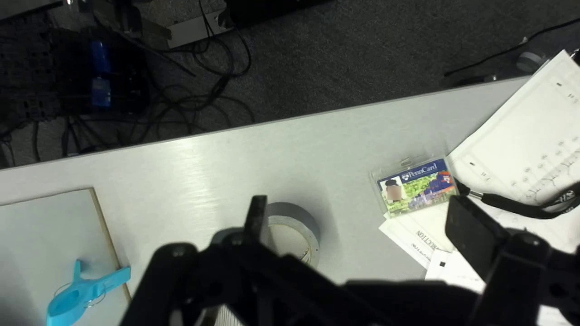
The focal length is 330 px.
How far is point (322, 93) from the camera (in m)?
1.117
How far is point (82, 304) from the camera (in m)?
0.410
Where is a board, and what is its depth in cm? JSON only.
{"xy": [45, 235], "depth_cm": 48.5}
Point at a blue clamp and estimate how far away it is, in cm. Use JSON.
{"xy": [73, 294], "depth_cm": 41.3}
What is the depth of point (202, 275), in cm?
11.0
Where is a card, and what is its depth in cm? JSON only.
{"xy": [417, 185], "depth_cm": 41.5}
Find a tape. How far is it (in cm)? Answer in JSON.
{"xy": [310, 221], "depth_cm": 43.0}
